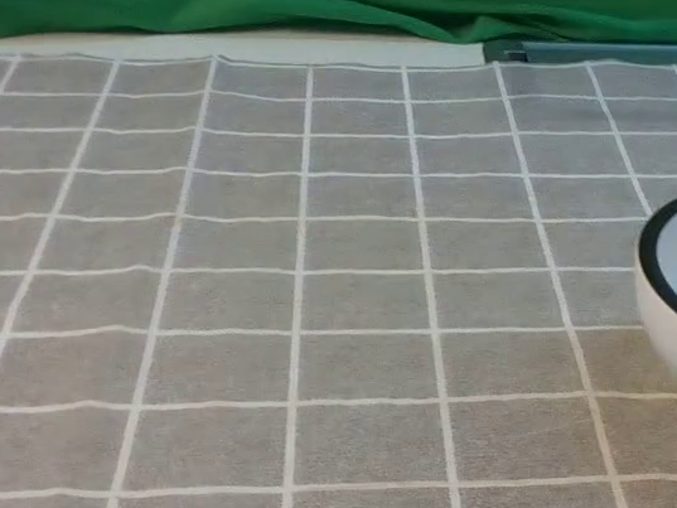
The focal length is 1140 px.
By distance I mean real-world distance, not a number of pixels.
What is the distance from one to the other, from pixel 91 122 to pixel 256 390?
212 mm

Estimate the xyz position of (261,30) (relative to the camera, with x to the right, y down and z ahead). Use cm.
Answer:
(-4.0, -11.9, 62.8)

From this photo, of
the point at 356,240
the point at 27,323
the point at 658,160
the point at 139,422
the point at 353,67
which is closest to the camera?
the point at 139,422

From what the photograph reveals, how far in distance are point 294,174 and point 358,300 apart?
0.329 feet

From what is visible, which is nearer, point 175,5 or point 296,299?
point 296,299

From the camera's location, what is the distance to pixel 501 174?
0.492 m

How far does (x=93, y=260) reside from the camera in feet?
1.417

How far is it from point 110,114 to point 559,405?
0.905 ft

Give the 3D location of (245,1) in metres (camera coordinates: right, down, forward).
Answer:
(-0.048, -0.132, 0.618)

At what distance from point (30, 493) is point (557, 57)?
0.382 metres

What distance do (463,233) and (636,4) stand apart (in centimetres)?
24.5

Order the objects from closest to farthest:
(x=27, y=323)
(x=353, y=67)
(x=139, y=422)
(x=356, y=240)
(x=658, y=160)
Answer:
1. (x=139, y=422)
2. (x=27, y=323)
3. (x=356, y=240)
4. (x=658, y=160)
5. (x=353, y=67)

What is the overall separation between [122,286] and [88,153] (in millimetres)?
109

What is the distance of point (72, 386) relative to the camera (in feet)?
1.208

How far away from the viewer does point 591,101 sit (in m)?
0.554

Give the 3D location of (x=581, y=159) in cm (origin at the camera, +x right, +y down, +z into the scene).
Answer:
(10.9, -4.3, 50.4)

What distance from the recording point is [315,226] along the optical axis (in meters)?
0.454

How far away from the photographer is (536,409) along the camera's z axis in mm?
355

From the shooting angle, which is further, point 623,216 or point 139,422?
point 623,216

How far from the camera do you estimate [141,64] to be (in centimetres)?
58.8

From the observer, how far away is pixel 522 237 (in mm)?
446

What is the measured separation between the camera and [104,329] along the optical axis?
0.393 meters

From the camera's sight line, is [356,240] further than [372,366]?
Yes
